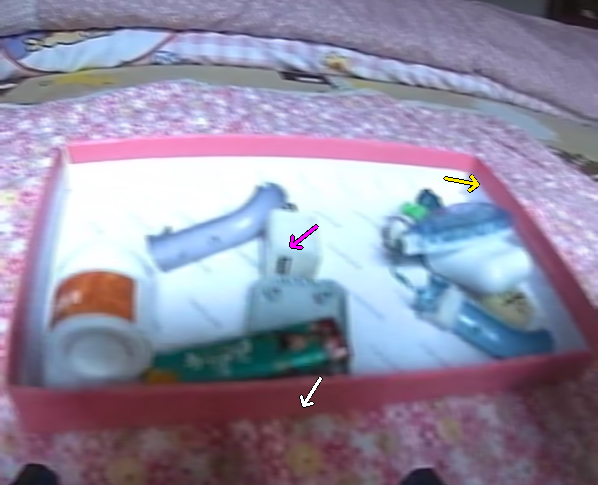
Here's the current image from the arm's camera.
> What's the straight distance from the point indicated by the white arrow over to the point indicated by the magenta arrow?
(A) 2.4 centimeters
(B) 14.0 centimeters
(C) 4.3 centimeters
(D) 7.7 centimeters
D
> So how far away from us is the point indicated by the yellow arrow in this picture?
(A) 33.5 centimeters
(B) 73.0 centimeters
A
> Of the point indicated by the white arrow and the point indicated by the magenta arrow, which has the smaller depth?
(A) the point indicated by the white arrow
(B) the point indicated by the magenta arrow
A
